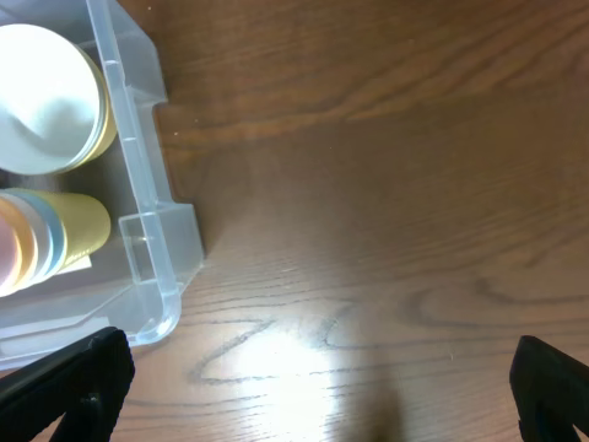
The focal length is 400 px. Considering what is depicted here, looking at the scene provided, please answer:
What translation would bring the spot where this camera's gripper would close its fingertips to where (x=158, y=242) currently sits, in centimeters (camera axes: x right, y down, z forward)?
(-9.2, -2.1, 16.8)

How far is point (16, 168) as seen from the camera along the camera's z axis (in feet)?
1.096

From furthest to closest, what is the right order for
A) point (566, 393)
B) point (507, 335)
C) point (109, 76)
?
point (507, 335) > point (109, 76) > point (566, 393)

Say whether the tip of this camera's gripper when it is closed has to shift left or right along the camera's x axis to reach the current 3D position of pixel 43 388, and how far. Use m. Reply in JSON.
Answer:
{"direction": "left", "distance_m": 0.050}

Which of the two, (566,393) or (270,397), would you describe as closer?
(566,393)

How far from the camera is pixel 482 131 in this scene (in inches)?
14.75

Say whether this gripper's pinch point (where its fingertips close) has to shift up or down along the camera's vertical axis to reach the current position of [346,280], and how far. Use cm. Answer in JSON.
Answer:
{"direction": "down", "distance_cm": 2.6}

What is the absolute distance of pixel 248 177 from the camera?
1.308ft

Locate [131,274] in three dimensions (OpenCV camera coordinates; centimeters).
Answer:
(-16.7, 5.5, 42.0)

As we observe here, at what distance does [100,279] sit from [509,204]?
1.388ft

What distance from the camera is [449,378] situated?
1.333 ft

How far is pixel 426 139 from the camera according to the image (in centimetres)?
38.0

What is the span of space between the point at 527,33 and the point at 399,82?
0.127 meters

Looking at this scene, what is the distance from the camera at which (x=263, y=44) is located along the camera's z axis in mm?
382

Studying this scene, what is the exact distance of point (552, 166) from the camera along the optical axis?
37.3cm

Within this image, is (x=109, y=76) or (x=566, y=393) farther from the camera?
(x=109, y=76)

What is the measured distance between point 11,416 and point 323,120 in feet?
1.155

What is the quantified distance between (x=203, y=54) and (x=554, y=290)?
0.420 metres

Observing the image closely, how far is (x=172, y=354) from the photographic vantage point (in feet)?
1.404

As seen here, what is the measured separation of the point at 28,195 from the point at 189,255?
136mm

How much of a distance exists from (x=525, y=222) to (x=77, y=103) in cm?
44.6

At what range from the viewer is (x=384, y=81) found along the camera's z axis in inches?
14.83

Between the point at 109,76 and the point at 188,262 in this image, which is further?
the point at 188,262

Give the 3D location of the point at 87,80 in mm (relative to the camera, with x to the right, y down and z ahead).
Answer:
(-164, -112, 323)

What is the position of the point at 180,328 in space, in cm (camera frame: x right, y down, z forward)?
(-11.8, 11.3, 42.4)

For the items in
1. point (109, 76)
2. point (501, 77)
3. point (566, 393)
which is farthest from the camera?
point (501, 77)

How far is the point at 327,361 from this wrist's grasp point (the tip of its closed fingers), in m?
0.341
